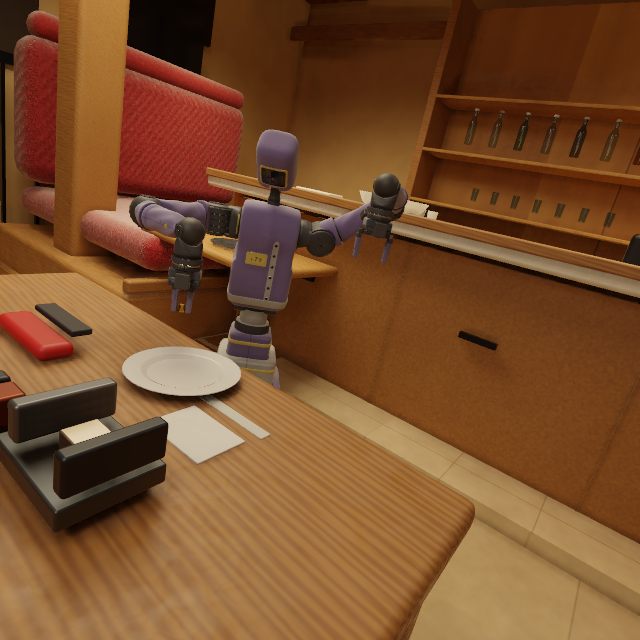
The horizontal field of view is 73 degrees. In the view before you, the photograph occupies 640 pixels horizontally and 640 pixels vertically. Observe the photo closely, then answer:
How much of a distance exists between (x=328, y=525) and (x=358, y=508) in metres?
0.064

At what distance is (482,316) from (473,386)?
0.351 m

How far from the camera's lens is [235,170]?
4.573 meters

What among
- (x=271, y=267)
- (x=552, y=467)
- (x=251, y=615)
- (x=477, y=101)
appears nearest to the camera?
(x=251, y=615)

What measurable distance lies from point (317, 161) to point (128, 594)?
5.684m

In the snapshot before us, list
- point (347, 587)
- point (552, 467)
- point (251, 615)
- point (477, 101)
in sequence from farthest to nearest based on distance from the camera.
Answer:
point (477, 101) > point (552, 467) > point (347, 587) > point (251, 615)

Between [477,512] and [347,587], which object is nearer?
[347,587]

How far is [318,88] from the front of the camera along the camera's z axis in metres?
5.477

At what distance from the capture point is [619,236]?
138.19 inches

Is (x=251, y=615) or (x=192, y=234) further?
(x=192, y=234)

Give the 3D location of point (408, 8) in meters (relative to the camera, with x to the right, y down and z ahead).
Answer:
(0.962, -3.387, 4.679)

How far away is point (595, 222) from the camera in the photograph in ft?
11.796

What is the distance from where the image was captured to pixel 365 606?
49.0 centimetres

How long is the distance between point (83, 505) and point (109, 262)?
9.045ft

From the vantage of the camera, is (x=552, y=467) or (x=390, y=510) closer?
(x=390, y=510)

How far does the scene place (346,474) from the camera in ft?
2.333

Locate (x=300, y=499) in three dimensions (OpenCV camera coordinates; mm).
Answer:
(-29, 264, 633)

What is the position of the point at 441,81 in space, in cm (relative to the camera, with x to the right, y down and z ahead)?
(108.4, -212.7, 383.8)

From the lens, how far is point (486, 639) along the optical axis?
4.332 feet

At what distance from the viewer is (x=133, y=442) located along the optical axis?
1.684ft

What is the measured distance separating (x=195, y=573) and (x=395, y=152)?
5099mm

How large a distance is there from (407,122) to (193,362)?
468.0 centimetres

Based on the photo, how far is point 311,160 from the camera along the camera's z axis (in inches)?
223.31
